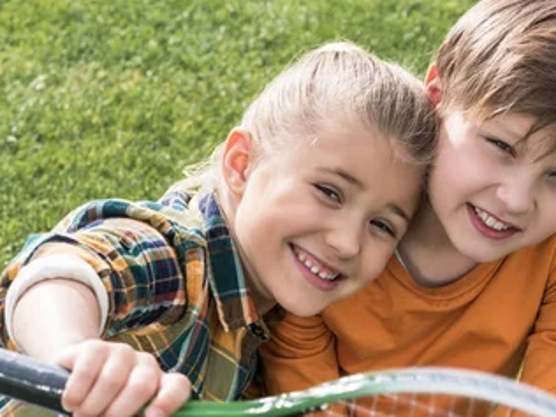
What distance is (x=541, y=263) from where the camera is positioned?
2.64 meters

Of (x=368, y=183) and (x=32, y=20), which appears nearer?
(x=368, y=183)

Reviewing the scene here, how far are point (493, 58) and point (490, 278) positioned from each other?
430 mm

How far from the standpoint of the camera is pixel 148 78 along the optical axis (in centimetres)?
463

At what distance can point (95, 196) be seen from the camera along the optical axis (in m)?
3.99

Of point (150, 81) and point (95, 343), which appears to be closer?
point (95, 343)

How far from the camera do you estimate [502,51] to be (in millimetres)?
2464

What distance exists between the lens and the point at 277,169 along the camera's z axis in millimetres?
2429

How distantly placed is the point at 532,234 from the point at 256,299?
1.68 ft

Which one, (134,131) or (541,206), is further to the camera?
(134,131)

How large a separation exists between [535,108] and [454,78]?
19cm

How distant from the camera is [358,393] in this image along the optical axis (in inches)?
70.9

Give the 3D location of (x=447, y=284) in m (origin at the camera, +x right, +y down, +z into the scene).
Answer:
(0.32, 0.14, 2.64)

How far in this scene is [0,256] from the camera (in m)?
3.68

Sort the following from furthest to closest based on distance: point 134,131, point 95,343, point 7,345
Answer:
1. point 134,131
2. point 7,345
3. point 95,343

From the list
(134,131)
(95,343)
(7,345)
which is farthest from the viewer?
(134,131)

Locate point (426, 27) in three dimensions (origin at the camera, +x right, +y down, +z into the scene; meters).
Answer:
(0.53, -0.64, 5.04)

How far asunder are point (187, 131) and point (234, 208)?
5.91 ft

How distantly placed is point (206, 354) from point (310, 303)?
215 mm

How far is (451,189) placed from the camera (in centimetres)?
246

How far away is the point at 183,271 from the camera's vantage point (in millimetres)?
2434

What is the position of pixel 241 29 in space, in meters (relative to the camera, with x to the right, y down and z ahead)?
(-0.12, -0.62, 4.94)

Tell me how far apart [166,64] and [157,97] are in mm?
244
